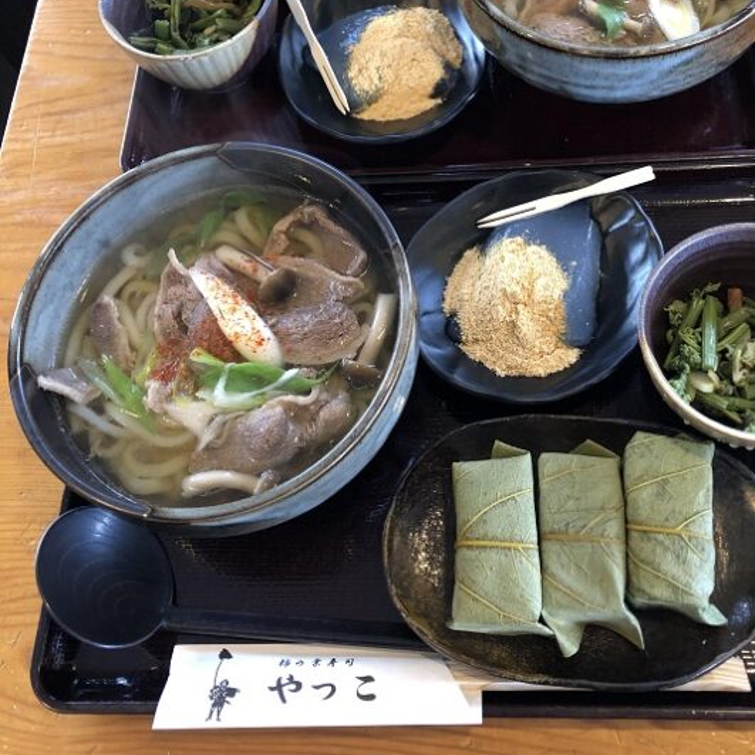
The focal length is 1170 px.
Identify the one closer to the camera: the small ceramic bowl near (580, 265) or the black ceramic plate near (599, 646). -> black ceramic plate
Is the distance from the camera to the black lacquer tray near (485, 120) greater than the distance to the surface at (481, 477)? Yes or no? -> Yes
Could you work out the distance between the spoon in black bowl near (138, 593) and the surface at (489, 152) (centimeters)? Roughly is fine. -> 31
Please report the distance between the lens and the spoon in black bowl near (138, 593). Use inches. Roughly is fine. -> 23
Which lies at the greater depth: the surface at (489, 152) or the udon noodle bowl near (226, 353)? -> surface at (489, 152)
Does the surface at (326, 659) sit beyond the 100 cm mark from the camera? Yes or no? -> No
